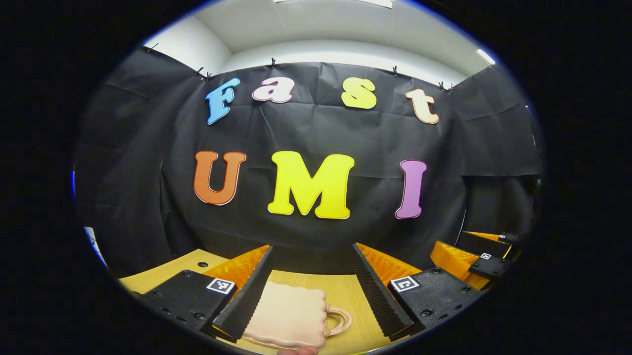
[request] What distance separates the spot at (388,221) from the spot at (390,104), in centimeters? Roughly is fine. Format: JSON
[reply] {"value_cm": 65}
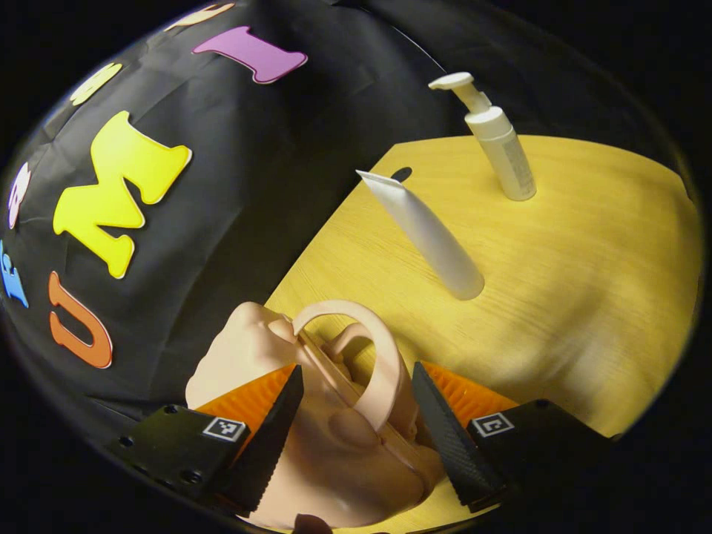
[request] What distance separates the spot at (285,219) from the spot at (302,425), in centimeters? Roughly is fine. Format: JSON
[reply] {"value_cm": 44}
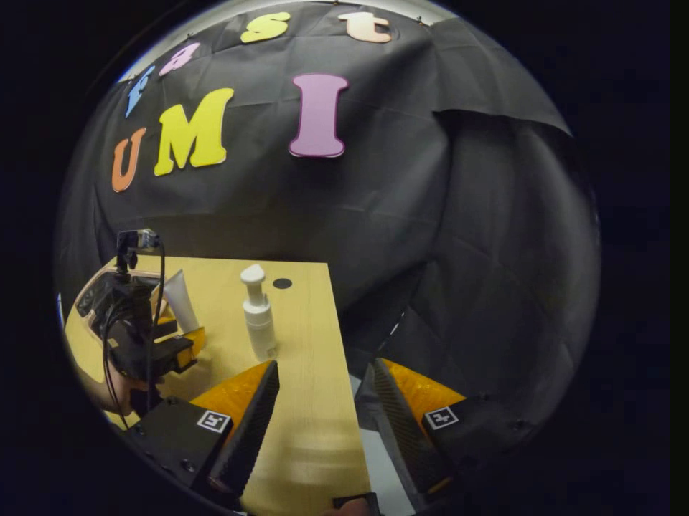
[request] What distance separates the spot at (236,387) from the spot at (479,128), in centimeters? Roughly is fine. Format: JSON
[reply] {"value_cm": 86}
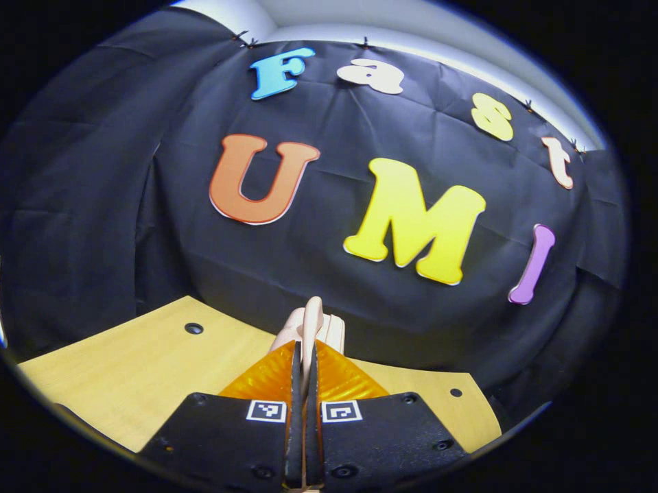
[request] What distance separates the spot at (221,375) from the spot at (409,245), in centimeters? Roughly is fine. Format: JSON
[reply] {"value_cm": 56}
